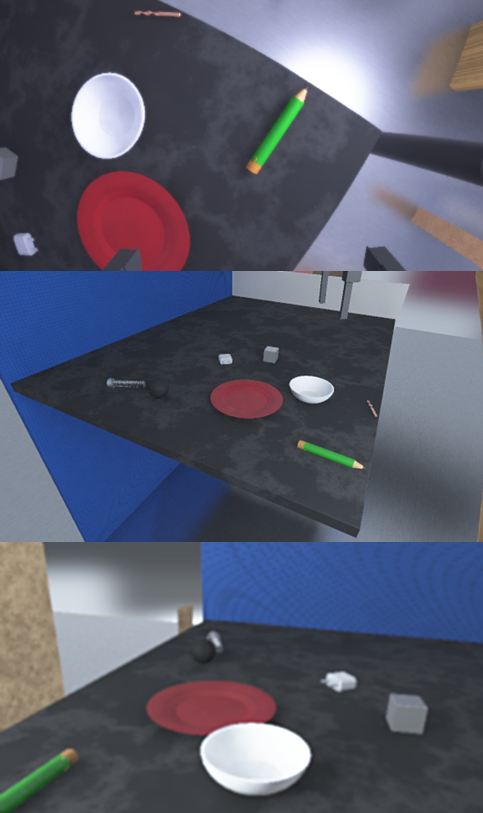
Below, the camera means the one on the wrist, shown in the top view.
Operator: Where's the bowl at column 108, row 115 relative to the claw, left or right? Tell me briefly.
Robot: Hmm, left.
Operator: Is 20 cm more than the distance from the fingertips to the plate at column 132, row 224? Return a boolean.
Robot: False
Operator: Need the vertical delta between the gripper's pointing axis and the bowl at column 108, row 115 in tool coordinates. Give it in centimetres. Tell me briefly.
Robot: It's 5.0 cm up.
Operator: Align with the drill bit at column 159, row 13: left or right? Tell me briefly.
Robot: It's left for the drill bit at column 159, row 13.
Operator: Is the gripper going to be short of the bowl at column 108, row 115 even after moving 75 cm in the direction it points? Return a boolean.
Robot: False
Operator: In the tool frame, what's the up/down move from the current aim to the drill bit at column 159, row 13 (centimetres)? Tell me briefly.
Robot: 20.7 cm up in the wrist view.
